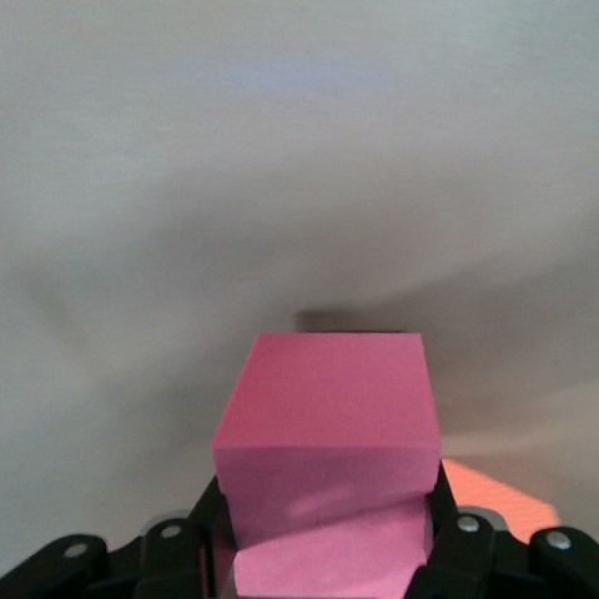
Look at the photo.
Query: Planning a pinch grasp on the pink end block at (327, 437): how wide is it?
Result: 6.1 cm
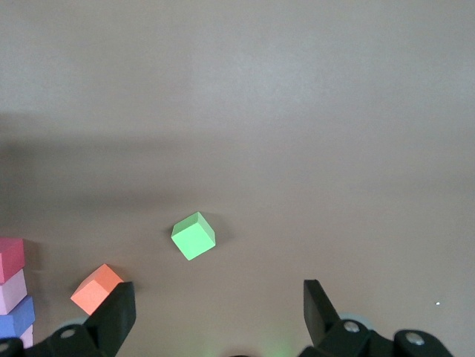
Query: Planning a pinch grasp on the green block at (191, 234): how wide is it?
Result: 7.4 cm
